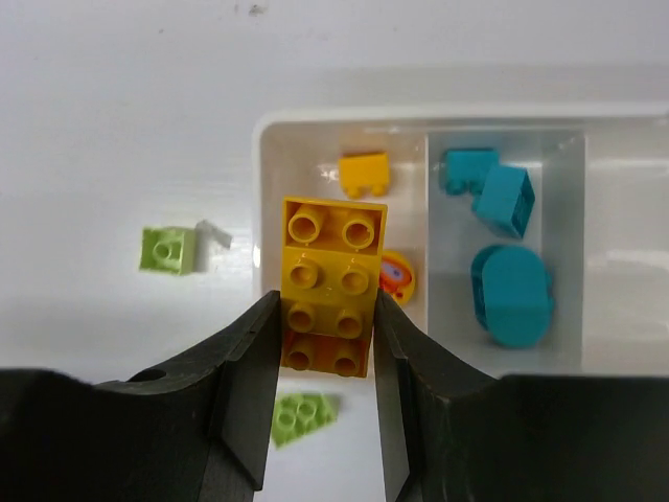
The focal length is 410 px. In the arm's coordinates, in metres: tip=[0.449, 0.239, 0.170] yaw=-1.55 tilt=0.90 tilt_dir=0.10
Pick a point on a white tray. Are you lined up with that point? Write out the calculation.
White tray: at (598, 324)
Where the gripper would land if lowered straight down: (327, 300)
Gap right in the image: about 0.166 m
Gap up in the image: about -0.030 m
Image right, in the arm's axes = (cos(yaw), sin(yaw)) = (cos(-1.55), sin(-1.55)) = (0.021, -1.000)
Image up, in the arm's axes = (-sin(yaw), cos(yaw)) = (1.000, 0.021)
Move = gap right * image right + gap up * image up = 0.166 * (0.021, -1.000) + (-0.030) * (1.000, 0.021) = (-0.027, -0.167) m
Target = tip + move = (0.449, 0.239) + (-0.027, -0.167) = (0.422, 0.072) m
Length of the move = sqrt((-0.027)^2 + (-0.167)^2) = 0.169 m
Lined up (within 0.02 m)? 0.169 >= 0.02, so no
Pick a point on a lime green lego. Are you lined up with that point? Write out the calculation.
Lime green lego: at (300, 413)
Where the gripper would land if lowered straight down: (327, 300)
Gap right in the image: about -0.038 m
Gap up in the image: about -0.091 m
Image right, in the arm's axes = (cos(yaw), sin(yaw)) = (cos(-1.55), sin(-1.55)) = (0.021, -1.000)
Image up, in the arm's axes = (-sin(yaw), cos(yaw)) = (1.000, 0.021)
Move = gap right * image right + gap up * image up = -0.038 * (0.021, -1.000) + (-0.091) * (1.000, 0.021) = (-0.092, 0.036) m
Target = tip + move = (0.449, 0.239) + (-0.092, 0.036) = (0.357, 0.275) m
Length of the move = sqrt((-0.092)^2 + 0.036^2) = 0.099 m
Lined up (within 0.02 m)? 0.099 >= 0.02, so no
